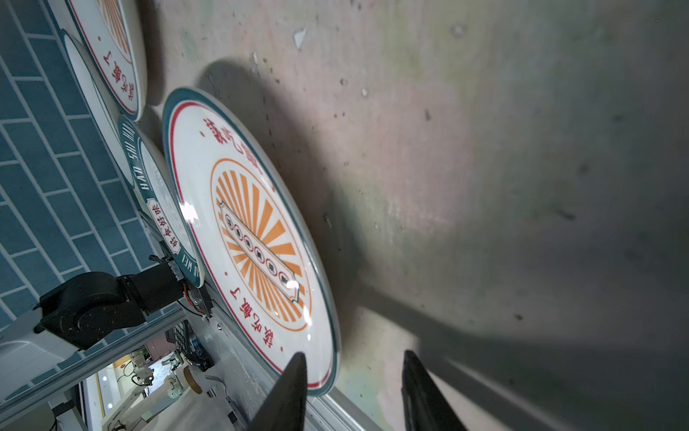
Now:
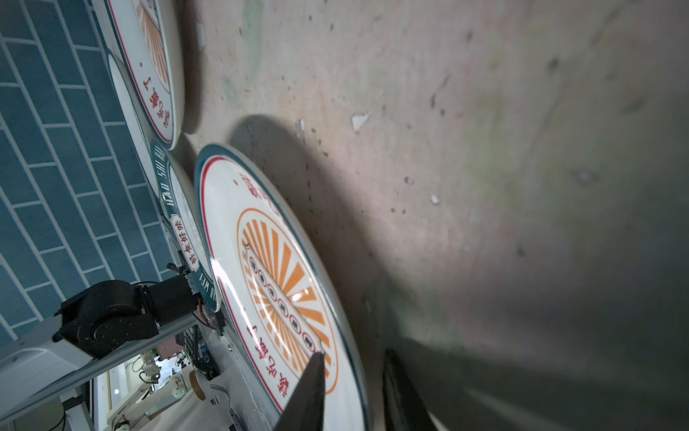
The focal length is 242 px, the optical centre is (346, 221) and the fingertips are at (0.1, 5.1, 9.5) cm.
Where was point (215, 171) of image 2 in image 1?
[182, 123]
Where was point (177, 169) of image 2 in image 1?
[147, 143]
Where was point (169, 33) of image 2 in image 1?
out of view
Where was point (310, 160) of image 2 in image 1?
[266, 91]
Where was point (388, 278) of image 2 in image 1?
[340, 186]
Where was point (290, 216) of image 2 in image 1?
[255, 144]
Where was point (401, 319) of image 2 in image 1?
[354, 223]
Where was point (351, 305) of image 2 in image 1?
[316, 228]
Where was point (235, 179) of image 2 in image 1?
[201, 129]
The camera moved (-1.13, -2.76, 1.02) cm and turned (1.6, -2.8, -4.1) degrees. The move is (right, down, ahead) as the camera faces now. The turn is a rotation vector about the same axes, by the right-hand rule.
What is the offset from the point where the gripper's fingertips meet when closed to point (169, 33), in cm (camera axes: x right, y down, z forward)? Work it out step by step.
Same point in image 1: out of view, so can't triangulate
Depth: about 13.0 cm
Right of the camera: about -9.5 cm
Down from the camera: about -9.5 cm
From the fingertips = (right, down, depth) - fingertips = (-9.5, -9.5, 13.0) - (0.1, 5.1, 9.5) = (-9.6, -14.6, 3.5) cm
Between the fingers? no
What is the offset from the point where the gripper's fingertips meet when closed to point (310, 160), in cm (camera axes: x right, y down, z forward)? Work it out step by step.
Same point in image 1: (266, 91)
Lens distortion: small, but non-square pixels can throw off triangulation
Depth: about 9.4 cm
Right of the camera: about -1.4 cm
Down from the camera: about -2.2 cm
From the fingertips = (right, down, depth) - fingertips = (-1.4, -2.2, 9.4) - (0.1, 5.1, 9.5) = (-1.5, -7.3, -0.1) cm
Between the fingers? no
